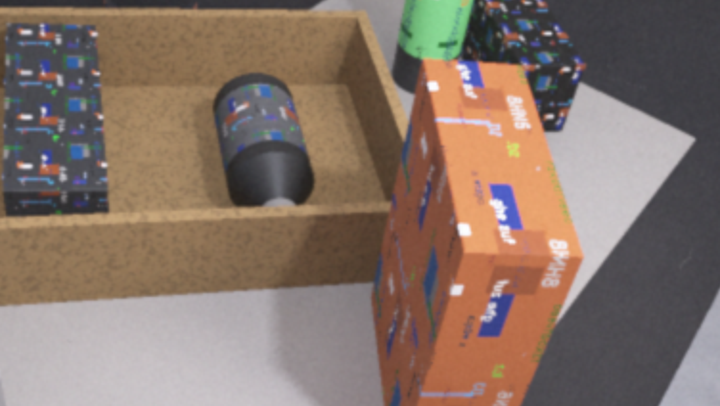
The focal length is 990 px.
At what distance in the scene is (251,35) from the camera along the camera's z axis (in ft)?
2.927

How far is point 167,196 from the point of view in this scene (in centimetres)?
80.3

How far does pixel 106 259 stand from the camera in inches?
27.20

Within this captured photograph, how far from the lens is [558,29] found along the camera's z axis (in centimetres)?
93.5

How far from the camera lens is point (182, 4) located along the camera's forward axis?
951mm
